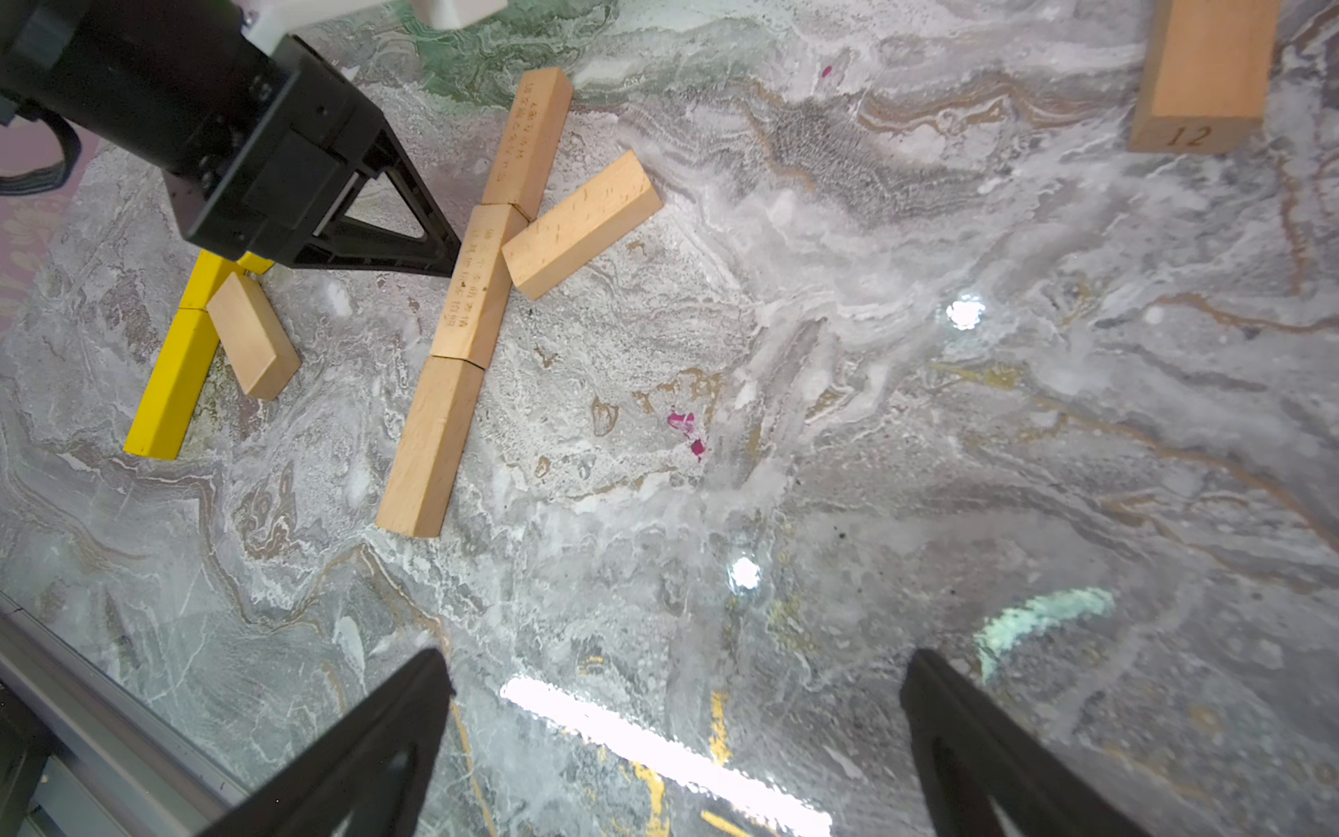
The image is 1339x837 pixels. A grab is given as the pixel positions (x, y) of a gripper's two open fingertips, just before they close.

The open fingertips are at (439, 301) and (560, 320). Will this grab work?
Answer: Yes

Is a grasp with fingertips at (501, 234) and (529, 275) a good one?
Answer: No

